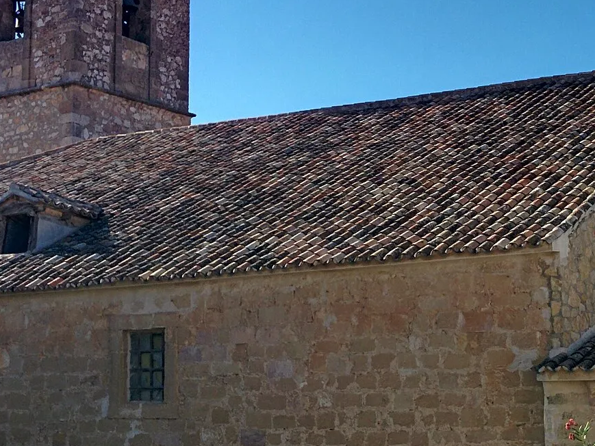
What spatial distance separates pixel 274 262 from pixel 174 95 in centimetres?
1594

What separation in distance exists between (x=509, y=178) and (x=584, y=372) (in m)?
3.27

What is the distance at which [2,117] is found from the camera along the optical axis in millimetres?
27587

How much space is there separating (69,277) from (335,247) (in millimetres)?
3978

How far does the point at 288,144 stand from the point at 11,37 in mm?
12332

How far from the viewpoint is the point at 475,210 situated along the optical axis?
42.9ft

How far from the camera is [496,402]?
11951 millimetres

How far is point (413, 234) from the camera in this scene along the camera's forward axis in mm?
12915

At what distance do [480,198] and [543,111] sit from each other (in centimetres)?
336

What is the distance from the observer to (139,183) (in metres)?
18.8

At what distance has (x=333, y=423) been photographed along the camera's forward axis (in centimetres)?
1314

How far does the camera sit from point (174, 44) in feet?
95.1

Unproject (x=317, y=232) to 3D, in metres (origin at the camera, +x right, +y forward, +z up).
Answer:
(0.24, 14.03, -0.11)

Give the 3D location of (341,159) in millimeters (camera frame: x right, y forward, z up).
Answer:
(628, 16836, 905)

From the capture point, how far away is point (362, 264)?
12800 millimetres

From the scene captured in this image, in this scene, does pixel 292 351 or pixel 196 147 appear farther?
pixel 196 147

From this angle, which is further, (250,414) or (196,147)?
(196,147)

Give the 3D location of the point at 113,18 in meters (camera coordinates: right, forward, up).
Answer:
(-4.24, 27.69, 4.76)

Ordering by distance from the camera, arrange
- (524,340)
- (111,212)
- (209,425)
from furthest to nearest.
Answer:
1. (111,212)
2. (209,425)
3. (524,340)

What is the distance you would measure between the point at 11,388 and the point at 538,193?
7.63 m

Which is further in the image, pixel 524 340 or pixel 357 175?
pixel 357 175

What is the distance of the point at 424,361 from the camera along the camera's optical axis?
493 inches

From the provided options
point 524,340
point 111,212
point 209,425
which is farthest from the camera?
point 111,212
